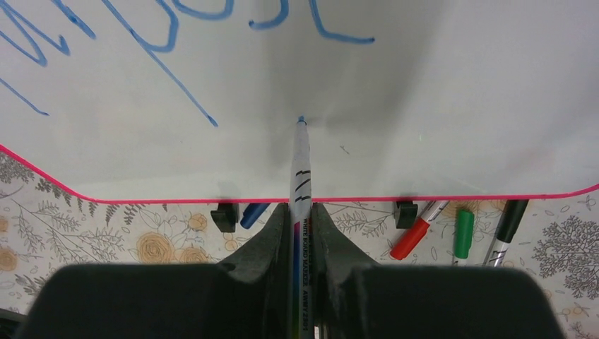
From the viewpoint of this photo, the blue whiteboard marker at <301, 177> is 0.15 m away.
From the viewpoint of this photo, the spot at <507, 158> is 0.19 m away.
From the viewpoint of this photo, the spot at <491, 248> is 0.26 m away.
